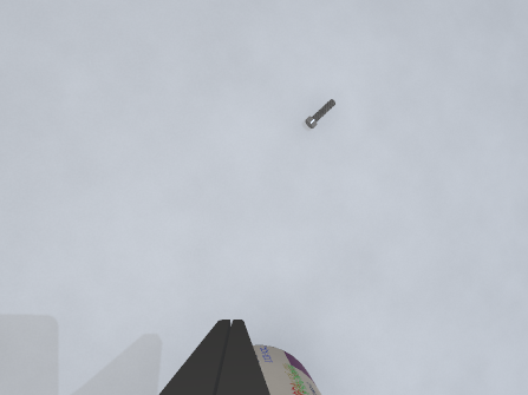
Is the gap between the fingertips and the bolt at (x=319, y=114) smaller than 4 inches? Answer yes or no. No
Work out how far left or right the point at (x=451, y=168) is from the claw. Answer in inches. Best guess: 4.3 inches right.
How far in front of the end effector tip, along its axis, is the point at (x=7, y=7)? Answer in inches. 5.2 inches forward.
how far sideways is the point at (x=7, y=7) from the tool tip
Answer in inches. For the point at (x=7, y=7): 4.6 inches left.
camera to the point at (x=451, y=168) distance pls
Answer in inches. Close to 9.0 inches.
